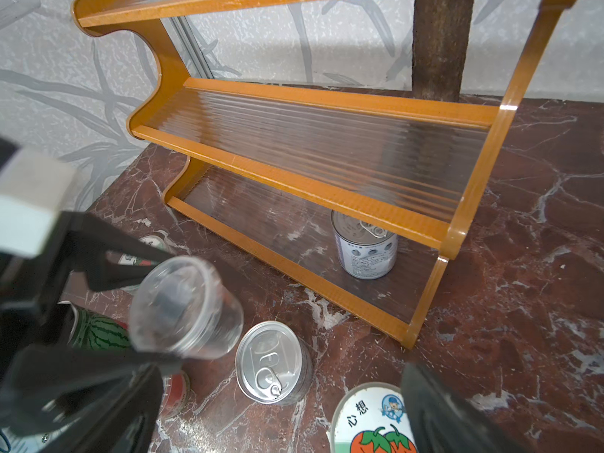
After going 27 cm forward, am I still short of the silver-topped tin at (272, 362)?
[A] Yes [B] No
[B]
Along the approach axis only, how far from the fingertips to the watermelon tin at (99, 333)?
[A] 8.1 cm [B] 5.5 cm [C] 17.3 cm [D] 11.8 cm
[C]
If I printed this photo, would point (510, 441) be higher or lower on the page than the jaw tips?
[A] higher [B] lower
[B]
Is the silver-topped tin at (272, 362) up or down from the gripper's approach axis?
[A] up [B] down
[B]
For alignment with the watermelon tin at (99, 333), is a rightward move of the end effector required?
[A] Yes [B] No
[B]
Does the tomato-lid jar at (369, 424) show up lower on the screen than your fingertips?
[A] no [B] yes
[B]
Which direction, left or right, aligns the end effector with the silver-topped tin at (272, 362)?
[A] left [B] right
[A]
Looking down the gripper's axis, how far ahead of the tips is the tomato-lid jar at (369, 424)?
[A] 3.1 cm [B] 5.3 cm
[B]
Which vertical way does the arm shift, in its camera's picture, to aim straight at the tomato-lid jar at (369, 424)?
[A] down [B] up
[A]
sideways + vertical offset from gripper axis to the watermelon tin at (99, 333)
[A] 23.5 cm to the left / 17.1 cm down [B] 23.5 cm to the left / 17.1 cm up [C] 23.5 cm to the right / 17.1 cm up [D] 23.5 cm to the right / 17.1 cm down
[A]
